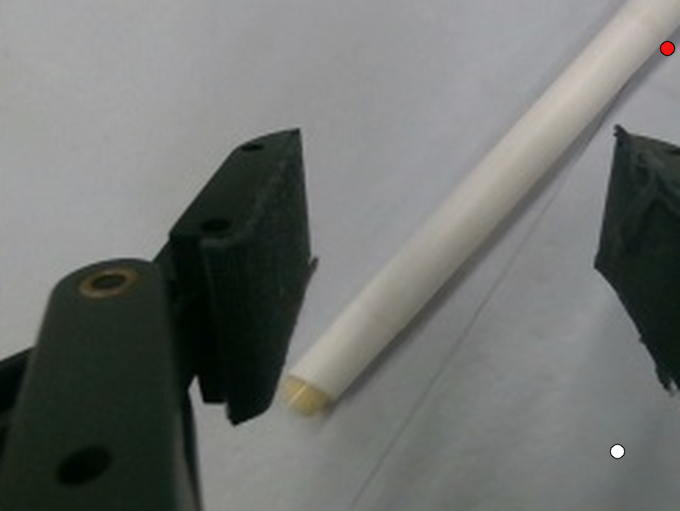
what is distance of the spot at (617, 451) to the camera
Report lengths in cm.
12.5 cm
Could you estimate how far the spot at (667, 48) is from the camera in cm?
13.4 cm
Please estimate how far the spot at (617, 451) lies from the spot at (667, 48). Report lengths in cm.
9.4 cm
